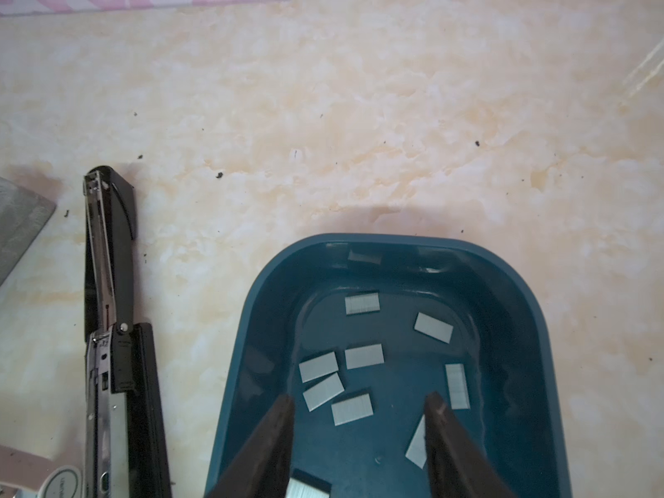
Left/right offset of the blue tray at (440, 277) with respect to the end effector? right: 2.4 inches
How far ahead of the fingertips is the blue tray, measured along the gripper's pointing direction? 4.0 inches
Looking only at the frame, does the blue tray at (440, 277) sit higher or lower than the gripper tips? higher
